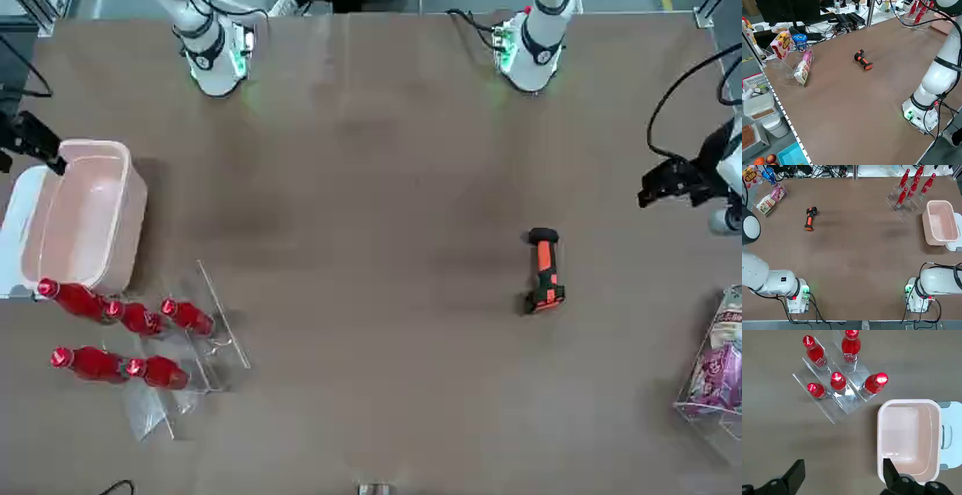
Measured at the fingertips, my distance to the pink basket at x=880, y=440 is 0.36 meters.
